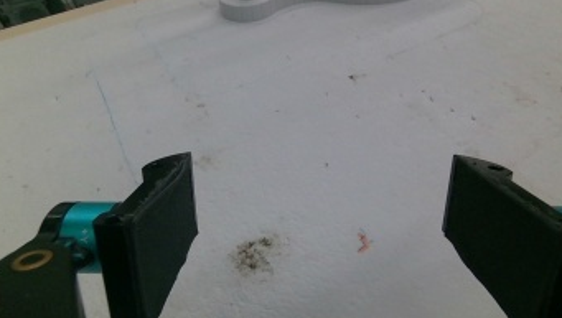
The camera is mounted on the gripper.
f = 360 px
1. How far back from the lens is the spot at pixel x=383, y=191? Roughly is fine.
20cm
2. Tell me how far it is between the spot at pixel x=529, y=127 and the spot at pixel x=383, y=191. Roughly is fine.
11cm
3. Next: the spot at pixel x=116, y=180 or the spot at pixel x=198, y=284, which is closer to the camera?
the spot at pixel x=198, y=284
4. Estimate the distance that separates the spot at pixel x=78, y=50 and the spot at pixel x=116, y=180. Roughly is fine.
19cm
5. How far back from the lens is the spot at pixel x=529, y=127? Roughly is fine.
23cm
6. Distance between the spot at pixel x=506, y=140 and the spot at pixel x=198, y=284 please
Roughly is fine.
20cm
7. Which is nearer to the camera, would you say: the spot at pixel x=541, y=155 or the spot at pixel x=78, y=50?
the spot at pixel x=541, y=155
